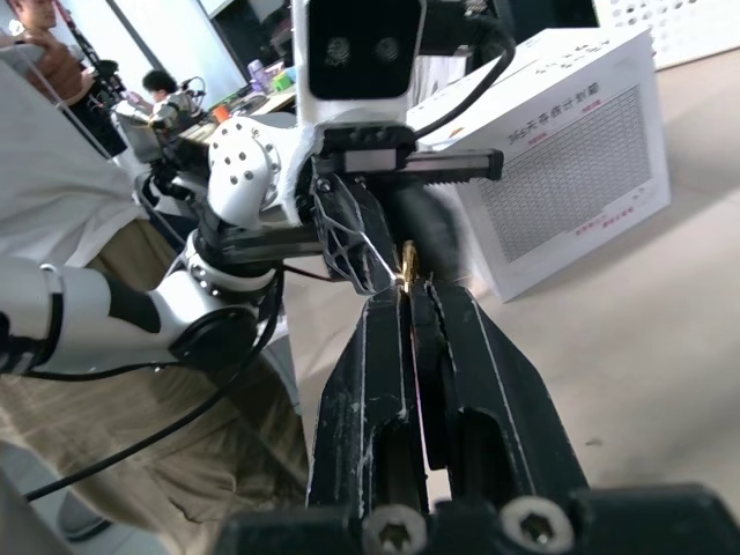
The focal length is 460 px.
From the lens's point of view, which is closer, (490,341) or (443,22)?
(490,341)

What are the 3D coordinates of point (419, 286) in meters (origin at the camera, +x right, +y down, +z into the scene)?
(0.011, 0.002, 0.094)

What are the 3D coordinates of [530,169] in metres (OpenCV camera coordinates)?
(0.113, -0.074, 0.312)

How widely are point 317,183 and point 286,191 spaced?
0.030m

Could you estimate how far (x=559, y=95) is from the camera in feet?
0.958

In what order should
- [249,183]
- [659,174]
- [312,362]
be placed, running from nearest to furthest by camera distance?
[249,183] → [659,174] → [312,362]

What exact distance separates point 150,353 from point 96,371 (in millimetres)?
35

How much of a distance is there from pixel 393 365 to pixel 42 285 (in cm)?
27.3

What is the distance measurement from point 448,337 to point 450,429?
15 mm

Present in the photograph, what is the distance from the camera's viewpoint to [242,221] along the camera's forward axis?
287 mm

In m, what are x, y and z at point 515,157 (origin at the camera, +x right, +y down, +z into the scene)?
(0.100, -0.080, 0.305)

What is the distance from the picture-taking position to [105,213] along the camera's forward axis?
2.274ft

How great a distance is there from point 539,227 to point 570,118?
3.02 inches

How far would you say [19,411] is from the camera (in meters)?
0.599

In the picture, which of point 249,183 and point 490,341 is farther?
point 249,183

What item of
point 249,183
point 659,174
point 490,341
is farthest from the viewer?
point 659,174

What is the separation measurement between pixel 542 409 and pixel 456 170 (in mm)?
140

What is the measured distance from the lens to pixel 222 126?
10.72 inches

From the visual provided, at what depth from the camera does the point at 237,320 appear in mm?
335

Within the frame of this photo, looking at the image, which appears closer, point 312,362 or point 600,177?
point 600,177

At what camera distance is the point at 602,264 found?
373 mm

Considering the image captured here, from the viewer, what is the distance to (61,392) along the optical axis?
612 mm

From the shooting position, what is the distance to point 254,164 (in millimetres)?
267
